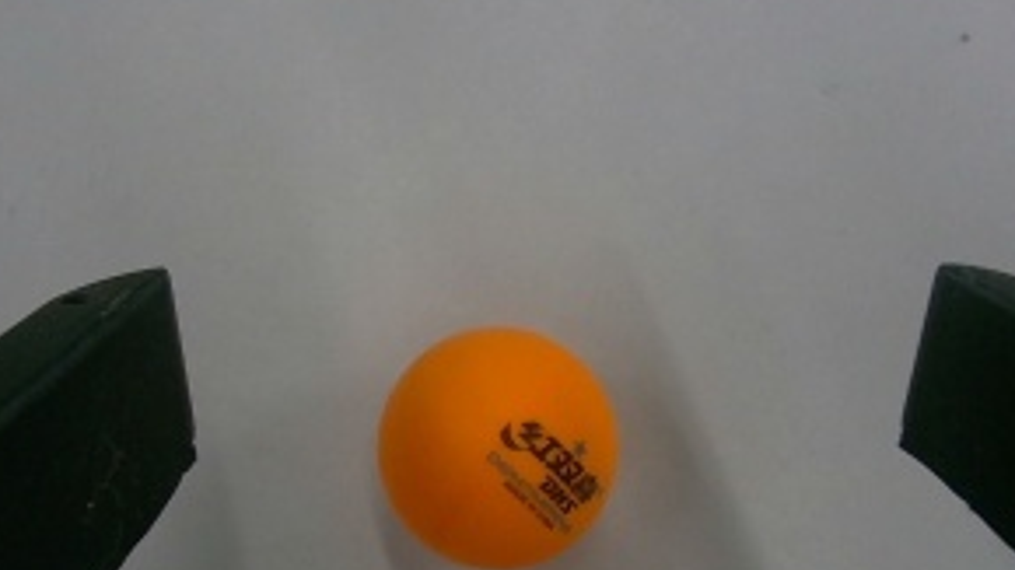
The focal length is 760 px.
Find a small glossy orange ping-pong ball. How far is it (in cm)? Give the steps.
Location: (495, 424)
Edge pixels: (379, 449), (617, 449)
Span in pixels = 617 - 379 = 238 px
Real span ≈ 3.7 cm
Distance = focal length × real span / span in pixels = 760 × 3.7 / 238 = 11.8 cm
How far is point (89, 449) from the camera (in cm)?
7.2
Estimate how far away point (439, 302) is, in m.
0.16
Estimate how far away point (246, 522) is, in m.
0.15
